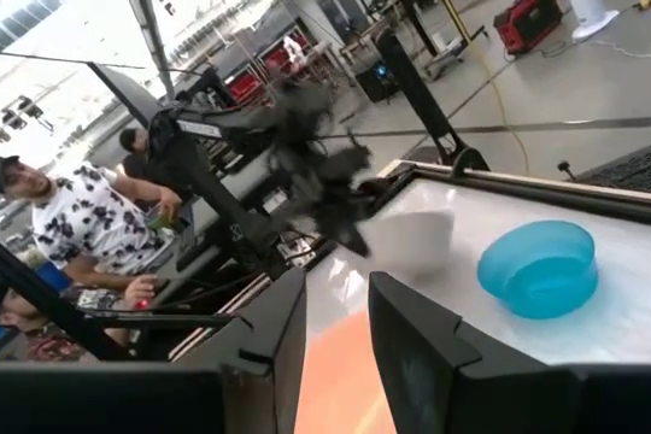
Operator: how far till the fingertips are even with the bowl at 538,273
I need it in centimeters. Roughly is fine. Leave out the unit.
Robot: 27
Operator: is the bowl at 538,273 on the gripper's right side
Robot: yes
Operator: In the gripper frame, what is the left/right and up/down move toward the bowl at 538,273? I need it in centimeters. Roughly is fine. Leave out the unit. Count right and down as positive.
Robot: (24, 14)
